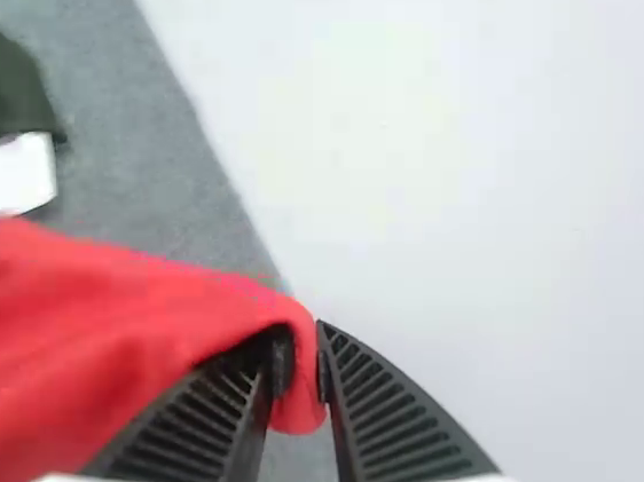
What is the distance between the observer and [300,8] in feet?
1.56

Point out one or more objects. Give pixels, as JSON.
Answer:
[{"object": "red shirt", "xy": [92, 333]}]

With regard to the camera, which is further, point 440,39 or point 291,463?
point 291,463

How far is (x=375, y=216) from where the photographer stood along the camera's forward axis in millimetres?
483

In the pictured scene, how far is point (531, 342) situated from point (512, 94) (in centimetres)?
20.2

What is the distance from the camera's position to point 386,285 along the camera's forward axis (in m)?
0.49

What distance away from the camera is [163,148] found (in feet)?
1.65

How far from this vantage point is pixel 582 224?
379mm

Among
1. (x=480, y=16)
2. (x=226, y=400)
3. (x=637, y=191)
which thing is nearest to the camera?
(x=226, y=400)

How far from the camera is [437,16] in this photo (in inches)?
16.30

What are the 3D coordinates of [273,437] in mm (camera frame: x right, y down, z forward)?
(-43, 176, 465)

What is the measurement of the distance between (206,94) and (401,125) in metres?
0.22

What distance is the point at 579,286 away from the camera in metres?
0.39

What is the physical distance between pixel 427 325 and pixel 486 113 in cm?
19.5

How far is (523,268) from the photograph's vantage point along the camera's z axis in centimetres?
41.5

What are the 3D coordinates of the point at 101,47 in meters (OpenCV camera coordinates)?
(-0.207, -0.182, 0.497)

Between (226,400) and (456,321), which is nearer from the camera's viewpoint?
(226,400)

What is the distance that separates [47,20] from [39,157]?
0.16m
